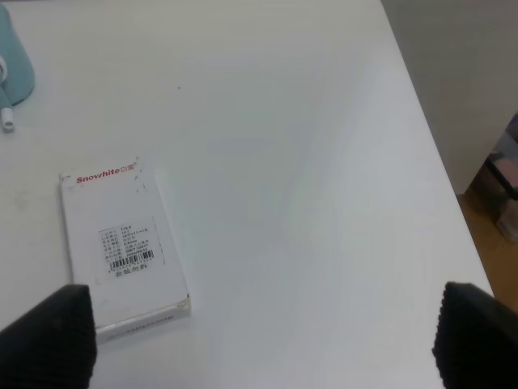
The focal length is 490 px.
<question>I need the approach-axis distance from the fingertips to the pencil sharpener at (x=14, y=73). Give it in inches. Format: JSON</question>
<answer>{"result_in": 15.0}</answer>
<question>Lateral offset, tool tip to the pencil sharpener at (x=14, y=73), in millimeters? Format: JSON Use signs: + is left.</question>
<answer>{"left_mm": 221}</answer>
